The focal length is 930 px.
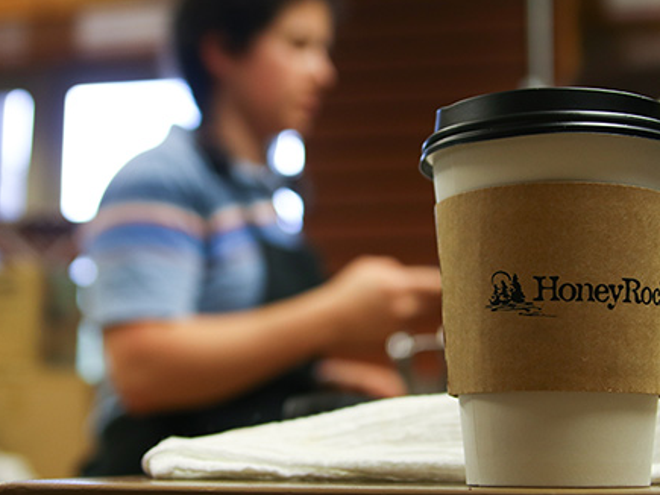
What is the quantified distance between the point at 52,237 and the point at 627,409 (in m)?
3.09

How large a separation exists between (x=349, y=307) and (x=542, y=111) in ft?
3.02

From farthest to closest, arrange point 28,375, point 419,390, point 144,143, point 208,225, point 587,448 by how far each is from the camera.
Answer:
point 144,143 → point 28,375 → point 208,225 → point 419,390 → point 587,448

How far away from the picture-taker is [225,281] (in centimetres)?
135

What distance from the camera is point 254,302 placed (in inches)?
53.7

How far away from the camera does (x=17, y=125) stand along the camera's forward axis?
381cm

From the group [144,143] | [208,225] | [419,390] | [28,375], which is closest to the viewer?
[419,390]

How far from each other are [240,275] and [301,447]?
87cm

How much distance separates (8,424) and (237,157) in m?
1.40

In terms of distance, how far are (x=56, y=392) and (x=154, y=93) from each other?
5.28ft

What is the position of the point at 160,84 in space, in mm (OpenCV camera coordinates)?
(-681, -654, 3790)

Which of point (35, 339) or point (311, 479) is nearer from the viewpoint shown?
point (311, 479)

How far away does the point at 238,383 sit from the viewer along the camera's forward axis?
130cm

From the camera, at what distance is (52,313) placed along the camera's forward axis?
112 inches

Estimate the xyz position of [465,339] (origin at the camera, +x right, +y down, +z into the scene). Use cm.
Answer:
(6, 4, 41)

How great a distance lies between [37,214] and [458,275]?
3.41 m

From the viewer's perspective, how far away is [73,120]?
375 centimetres

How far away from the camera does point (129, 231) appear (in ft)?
4.17

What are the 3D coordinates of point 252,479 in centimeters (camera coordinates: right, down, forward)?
(-4, 11, 44)

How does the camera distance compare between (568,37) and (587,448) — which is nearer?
(587,448)

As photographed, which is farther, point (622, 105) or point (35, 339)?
point (35, 339)

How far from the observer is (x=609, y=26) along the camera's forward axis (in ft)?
10.5

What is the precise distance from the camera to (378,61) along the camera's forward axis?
2816mm
